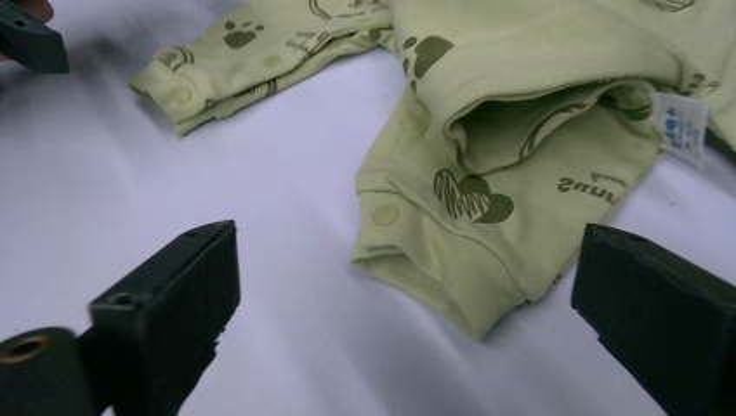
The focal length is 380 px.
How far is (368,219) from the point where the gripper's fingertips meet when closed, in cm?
2.4

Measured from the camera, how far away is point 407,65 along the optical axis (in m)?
0.158

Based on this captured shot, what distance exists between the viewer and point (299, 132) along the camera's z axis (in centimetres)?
18.8

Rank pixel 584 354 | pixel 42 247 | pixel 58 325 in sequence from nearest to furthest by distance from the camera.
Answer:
pixel 584 354 < pixel 58 325 < pixel 42 247

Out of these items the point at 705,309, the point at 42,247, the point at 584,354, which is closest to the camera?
the point at 705,309

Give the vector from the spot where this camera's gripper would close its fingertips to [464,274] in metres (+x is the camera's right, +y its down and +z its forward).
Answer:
(0.023, 0.015, 0.010)

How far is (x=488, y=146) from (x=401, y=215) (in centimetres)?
4.8

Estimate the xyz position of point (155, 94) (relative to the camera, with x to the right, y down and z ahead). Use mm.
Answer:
(-111, -60, 197)

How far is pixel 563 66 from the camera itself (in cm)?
12.4

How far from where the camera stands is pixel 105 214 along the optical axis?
185 mm

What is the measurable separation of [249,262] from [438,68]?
10.7cm

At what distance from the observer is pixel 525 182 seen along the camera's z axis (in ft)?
0.475

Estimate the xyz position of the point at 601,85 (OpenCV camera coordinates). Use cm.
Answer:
(8.2, -4.3, 13.1)

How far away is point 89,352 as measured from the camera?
51 mm

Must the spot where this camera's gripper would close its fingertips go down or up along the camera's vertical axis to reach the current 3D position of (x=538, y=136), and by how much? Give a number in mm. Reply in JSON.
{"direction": "up", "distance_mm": 34}

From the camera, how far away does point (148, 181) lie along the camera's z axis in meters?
0.191

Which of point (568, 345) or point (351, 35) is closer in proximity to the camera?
point (568, 345)

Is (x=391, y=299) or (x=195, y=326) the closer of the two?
(x=195, y=326)

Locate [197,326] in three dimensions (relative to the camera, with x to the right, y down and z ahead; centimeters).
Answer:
(-3.0, 2.1, 6.5)

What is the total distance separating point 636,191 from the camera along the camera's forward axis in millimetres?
141

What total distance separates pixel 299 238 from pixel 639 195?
0.132 meters

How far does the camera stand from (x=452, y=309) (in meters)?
0.126

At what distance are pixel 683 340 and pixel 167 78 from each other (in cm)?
23.3

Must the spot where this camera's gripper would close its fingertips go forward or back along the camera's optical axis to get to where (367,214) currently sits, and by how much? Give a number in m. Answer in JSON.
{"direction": "forward", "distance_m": 0.024}

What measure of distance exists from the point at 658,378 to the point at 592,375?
50mm

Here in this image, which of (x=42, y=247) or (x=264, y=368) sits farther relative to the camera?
(x=42, y=247)

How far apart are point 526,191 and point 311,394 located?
0.106 m
